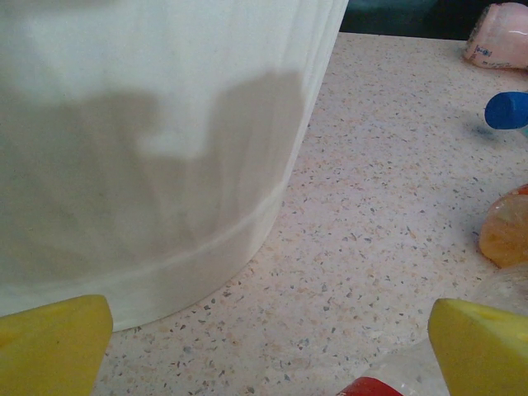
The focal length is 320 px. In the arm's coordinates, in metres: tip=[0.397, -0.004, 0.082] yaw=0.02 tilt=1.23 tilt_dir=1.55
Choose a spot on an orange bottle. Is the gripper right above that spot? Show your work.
Orange bottle: at (505, 231)
Going straight down, the gripper lands at: (251, 379)
Offset right in the picture ≈ 0.141 m
Offset up in the picture ≈ 0.073 m
Picture right, in the arm's axes = (cos(yaw), sin(yaw)) = (cos(0.02), sin(0.02)) = (1.000, 0.020)
Picture up, in the arm's axes = (-sin(yaw), cos(yaw)) = (-0.020, 1.000)
Move = offset right × picture right + offset up × picture up = 0.141 × (1.000, 0.020) + 0.073 × (-0.020, 1.000) = (0.140, 0.076) m
New position = tip + move = (0.397, -0.004) + (0.140, 0.076) = (0.537, 0.072) m
Distance to move = √(0.140² + 0.076²) = 0.159 m
Lined up (within 0.02 m)? 0.159 ≥ 0.02, so no
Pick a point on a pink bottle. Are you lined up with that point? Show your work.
Pink bottle: at (499, 37)
Going straight down, the gripper lands at: (251, 379)
Offset right in the picture ≈ 0.256 m
Offset up in the picture ≈ 0.331 m
Picture right, in the arm's axes = (cos(yaw), sin(yaw)) = (cos(0.02), sin(0.02)) = (1.000, 0.020)
Picture up, in the arm's axes = (-sin(yaw), cos(yaw)) = (-0.020, 1.000)
Move = offset right × picture right + offset up × picture up = 0.256 × (1.000, 0.020) + 0.331 × (-0.020, 1.000) = (0.249, 0.336) m
New position = tip + move = (0.397, -0.004) + (0.249, 0.336) = (0.646, 0.332) m
Distance to move = √(0.249² + 0.336²) = 0.418 m
Lined up (within 0.02 m)? 0.418 ≥ 0.02, so no
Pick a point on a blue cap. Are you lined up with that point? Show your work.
Blue cap: at (505, 110)
Going straight down, the gripper lands at: (251, 379)
Offset right in the picture ≈ 0.197 m
Offset up in the picture ≈ 0.193 m
Picture right, in the arm's axes = (cos(yaw), sin(yaw)) = (cos(0.02), sin(0.02)) = (1.000, 0.020)
Picture up, in the arm's axes = (-sin(yaw), cos(yaw)) = (-0.020, 1.000)
Move = offset right × picture right + offset up × picture up = 0.197 × (1.000, 0.020) + 0.193 × (-0.020, 1.000) = (0.193, 0.197) m
New position = tip + move = (0.397, -0.004) + (0.193, 0.197) = (0.590, 0.193) m
Distance to move = √(0.193² + 0.197²) = 0.276 m
Lined up (within 0.02 m)? 0.276 ≥ 0.02, so no
